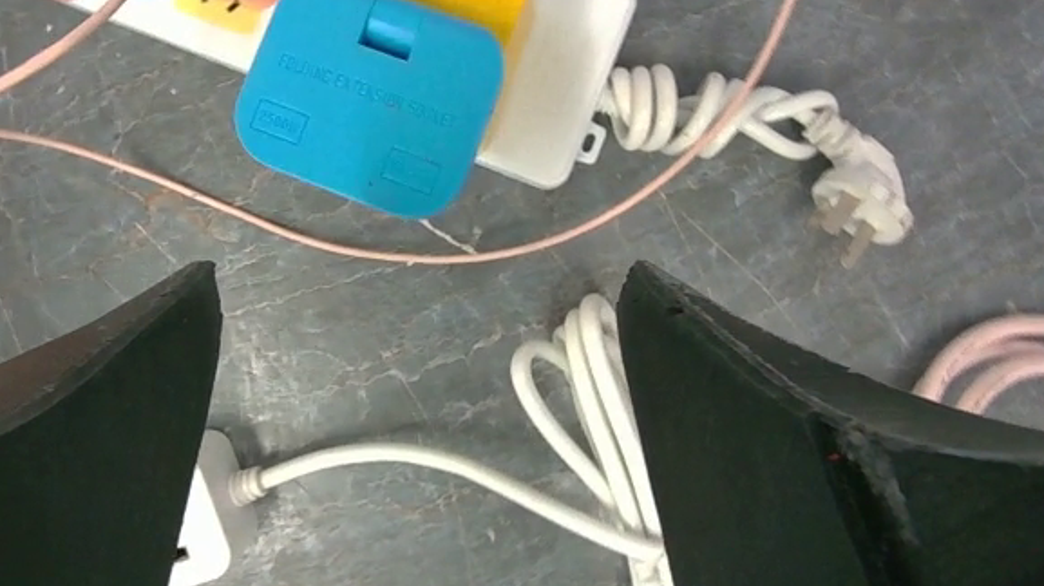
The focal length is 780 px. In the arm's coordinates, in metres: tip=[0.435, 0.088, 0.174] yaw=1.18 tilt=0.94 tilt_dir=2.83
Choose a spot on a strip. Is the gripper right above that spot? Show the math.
Strip: pixel (561, 51)
Going straight down, the gripper lands at: (467, 251)
Error right in the picture ≈ 0.035 m
Error up in the picture ≈ 0.072 m
Picture right, in the arm's axes = (cos(yaw), sin(yaw)) = (cos(1.18), sin(1.18)) = (0.381, 0.925)
Picture up, in the arm's axes = (-sin(yaw), cos(yaw)) = (-0.925, 0.381)
Move = error right × picture right + error up × picture up = 0.035 × (0.381, 0.925) + 0.072 × (-0.925, 0.381) = (-0.053, 0.060) m
Goal = tip + move = (0.435, 0.088) + (-0.053, 0.060) = (0.382, 0.148) m
Distance to move = √((-0.053)² + 0.060²) = 0.080 m
Lined up (within 0.02 m)? 0.080 ≥ 0.02, so no
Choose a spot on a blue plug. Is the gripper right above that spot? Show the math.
Blue plug: pixel (370, 98)
Going straight down, the gripper lands at: (467, 251)
Error right in the picture ≈ -0.020 m
Error up in the picture ≈ 0.044 m
Picture right, in the arm's axes = (cos(yaw), sin(yaw)) = (cos(1.18), sin(1.18)) = (0.381, 0.925)
Picture up, in the arm's axes = (-sin(yaw), cos(yaw)) = (-0.925, 0.381)
Move = error right × picture right + error up × picture up = -0.020 × (0.381, 0.925) + 0.044 × (-0.925, 0.381) = (-0.048, -0.002) m
Goal = tip + move = (0.435, 0.088) + (-0.048, -0.002) = (0.387, 0.086) m
Distance to move = √((-0.048)² + (-0.002)²) = 0.048 m
Lined up (within 0.02 m)? 0.048 ≥ 0.02, so no
